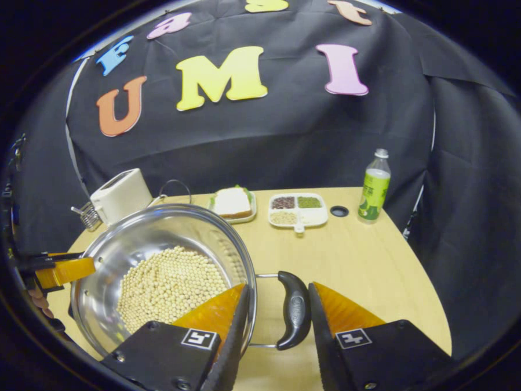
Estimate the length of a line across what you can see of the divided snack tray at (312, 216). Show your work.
True span ≈ 16.0 cm
Opposite edges: (268, 212), (327, 212)
Span in pixels = 327 - 268 = 59 px
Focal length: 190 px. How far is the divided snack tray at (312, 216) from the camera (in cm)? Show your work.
Distance from the camera = focal length · true span / span in pixels = 190 · 16.0 / 59 = 51.5 cm
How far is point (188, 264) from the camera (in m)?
0.227
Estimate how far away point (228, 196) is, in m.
0.549
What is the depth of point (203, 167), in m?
0.703
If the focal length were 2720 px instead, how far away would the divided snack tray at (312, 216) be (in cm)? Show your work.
Distance from the camera = focal length · true span / span in pixels = 2720 · 16.0 / 59 = 737.6 cm
